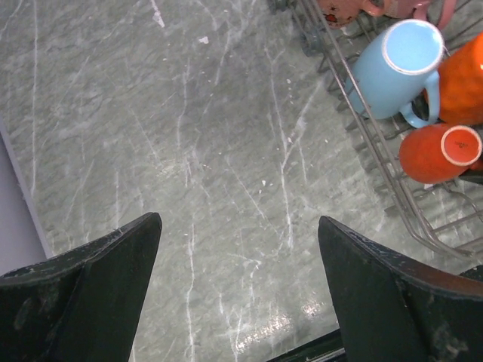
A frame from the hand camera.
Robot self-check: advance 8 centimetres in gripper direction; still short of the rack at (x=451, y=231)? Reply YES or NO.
YES
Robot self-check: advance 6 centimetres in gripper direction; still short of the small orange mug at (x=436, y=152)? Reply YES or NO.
YES
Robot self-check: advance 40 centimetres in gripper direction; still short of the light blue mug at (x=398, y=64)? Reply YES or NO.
NO
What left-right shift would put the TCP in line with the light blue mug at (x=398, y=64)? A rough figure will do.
right by 15 centimetres
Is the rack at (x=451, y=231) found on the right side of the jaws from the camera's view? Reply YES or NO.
YES
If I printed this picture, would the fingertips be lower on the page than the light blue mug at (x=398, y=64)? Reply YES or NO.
YES
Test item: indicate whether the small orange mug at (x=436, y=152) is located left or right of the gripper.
right
